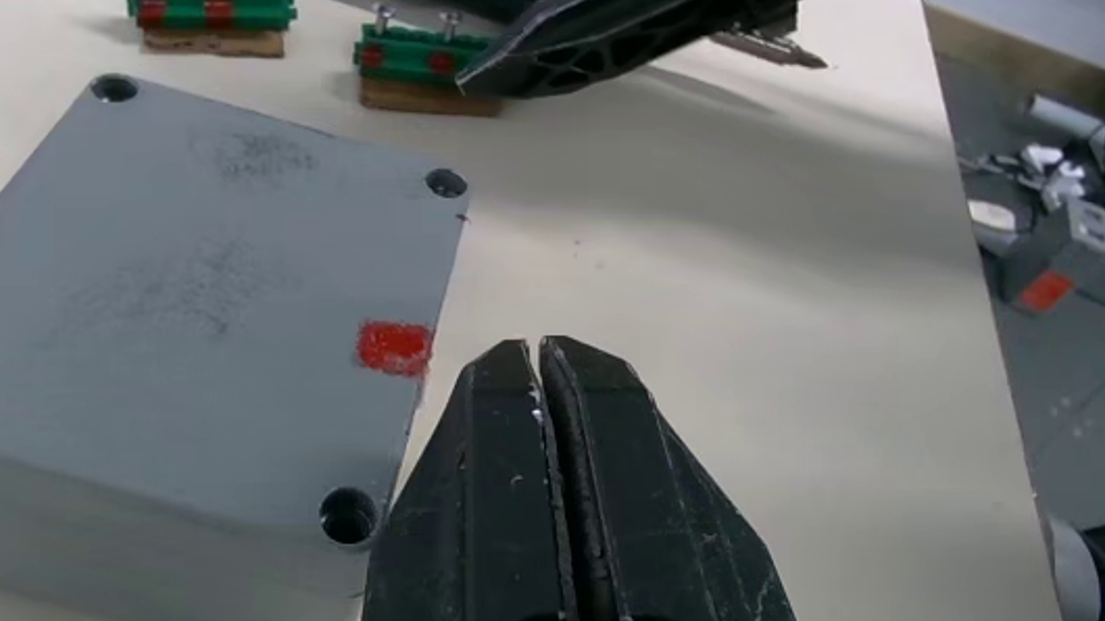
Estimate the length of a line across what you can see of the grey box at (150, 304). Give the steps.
Actual span ~ 9.2 cm
Endpoints: (71, 604), (205, 101)
Apparent span = sqrt((205 - 71)**2 + (604 - 101)**2) = 521 px
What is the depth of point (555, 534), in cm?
6.4
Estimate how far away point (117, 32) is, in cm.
24.7
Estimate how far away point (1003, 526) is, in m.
0.197
